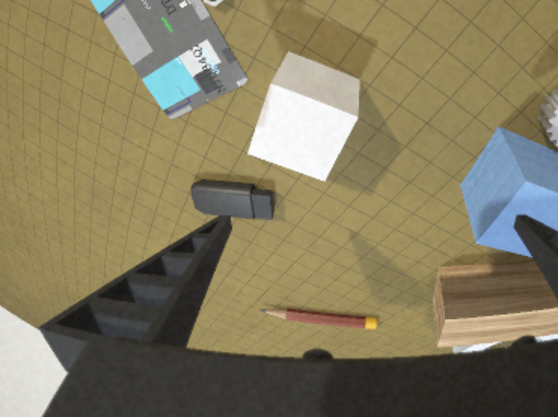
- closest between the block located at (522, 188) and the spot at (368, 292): The block located at (522, 188).
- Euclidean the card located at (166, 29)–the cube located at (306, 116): 8.5 centimetres.
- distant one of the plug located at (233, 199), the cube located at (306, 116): The plug.
